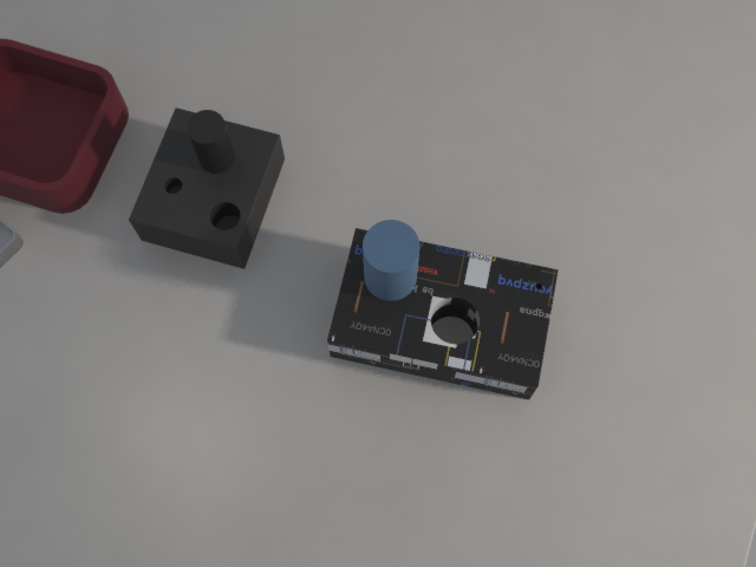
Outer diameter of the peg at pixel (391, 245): 39 mm
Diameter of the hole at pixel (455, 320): 36 mm
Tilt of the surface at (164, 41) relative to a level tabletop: 0 deg
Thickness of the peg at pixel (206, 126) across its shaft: 28 mm
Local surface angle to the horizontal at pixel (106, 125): 89 deg
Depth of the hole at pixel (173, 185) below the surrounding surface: 15 mm
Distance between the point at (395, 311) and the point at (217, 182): 174 mm
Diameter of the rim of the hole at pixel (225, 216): 24 mm
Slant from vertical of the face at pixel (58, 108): 90 deg
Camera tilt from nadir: 20 deg
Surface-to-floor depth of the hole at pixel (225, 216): 25 mm
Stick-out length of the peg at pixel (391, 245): 59 mm
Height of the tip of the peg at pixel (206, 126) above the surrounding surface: 49 mm
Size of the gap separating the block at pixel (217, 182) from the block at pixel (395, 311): 82 mm
